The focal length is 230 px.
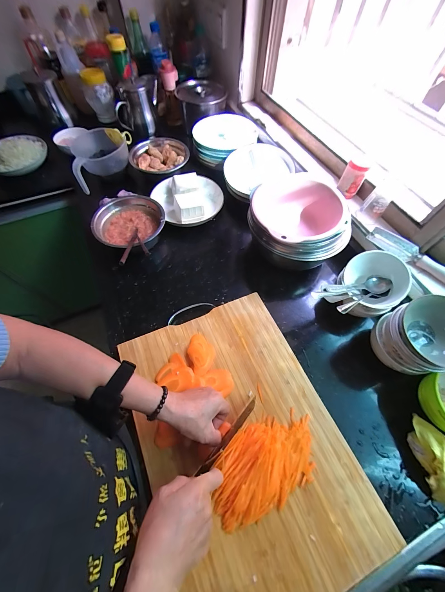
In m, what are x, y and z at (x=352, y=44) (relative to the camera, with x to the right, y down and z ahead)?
(0.455, -0.884, 0.809)

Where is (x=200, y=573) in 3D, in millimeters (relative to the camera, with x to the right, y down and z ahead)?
(-29, 365, 304)

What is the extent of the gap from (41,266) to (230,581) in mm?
1033

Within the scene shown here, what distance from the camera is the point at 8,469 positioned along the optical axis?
0.524 ft

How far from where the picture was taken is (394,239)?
0.49m

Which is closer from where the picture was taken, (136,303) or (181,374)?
(181,374)

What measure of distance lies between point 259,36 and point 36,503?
1037 millimetres

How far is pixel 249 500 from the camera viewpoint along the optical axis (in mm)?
323

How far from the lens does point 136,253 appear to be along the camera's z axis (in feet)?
1.90

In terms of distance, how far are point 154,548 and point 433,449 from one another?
16.30 inches

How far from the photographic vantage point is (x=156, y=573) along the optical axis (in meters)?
0.22

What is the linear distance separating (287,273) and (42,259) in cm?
89.6

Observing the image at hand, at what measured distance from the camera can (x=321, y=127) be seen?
37.89 inches

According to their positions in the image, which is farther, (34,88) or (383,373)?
(34,88)

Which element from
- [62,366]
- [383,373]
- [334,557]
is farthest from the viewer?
[383,373]

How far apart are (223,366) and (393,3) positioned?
48.97 inches

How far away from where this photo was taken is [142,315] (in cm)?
50.4

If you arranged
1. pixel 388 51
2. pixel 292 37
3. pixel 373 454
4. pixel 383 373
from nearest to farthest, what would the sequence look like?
1. pixel 373 454
2. pixel 383 373
3. pixel 292 37
4. pixel 388 51

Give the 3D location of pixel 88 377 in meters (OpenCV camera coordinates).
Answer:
(-0.162, 0.099, 0.280)

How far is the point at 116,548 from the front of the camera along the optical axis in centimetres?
22.9

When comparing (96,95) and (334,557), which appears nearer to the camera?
(334,557)

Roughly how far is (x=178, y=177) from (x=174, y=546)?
73.0 cm

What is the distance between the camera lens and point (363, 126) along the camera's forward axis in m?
0.96
